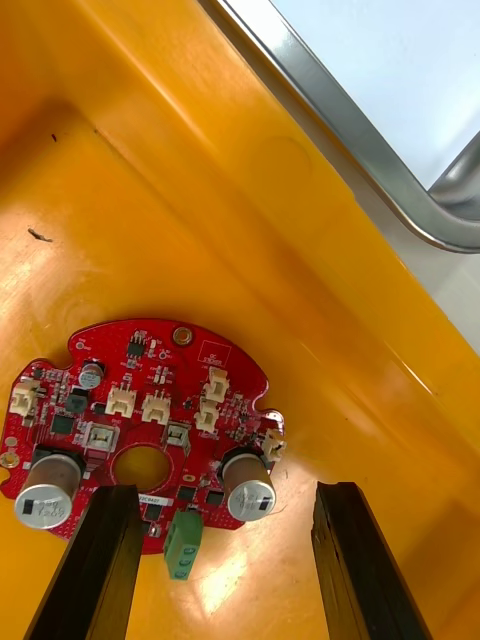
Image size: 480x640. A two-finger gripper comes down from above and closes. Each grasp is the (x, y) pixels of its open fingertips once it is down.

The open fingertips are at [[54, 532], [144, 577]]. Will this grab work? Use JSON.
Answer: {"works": false, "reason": "misses"}

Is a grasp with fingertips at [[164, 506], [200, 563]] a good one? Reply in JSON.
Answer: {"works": true}

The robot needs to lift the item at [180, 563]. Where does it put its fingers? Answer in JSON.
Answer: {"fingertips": [[138, 525], [220, 545]]}

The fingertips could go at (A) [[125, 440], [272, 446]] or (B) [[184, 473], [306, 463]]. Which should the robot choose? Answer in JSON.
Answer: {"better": "B", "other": "slips"}

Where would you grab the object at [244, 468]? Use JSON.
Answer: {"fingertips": [[192, 495], [298, 461]]}

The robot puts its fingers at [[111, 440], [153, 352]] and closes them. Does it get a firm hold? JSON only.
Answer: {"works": true}

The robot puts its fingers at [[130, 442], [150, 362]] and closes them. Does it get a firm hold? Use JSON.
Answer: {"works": true}

